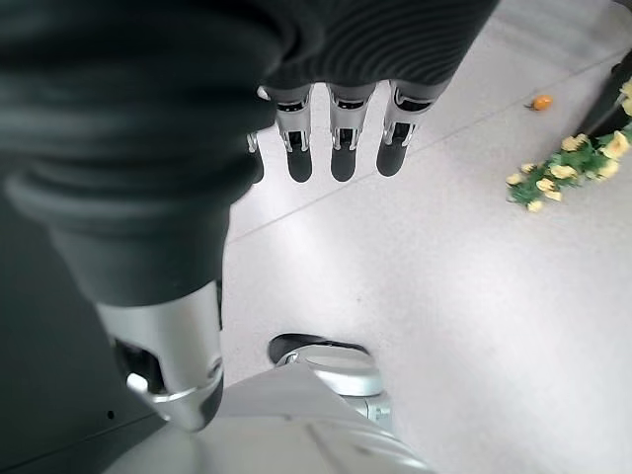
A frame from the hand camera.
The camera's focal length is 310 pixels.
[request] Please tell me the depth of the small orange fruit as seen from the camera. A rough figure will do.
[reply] 61 cm
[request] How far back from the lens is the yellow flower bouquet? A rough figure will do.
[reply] 48 cm
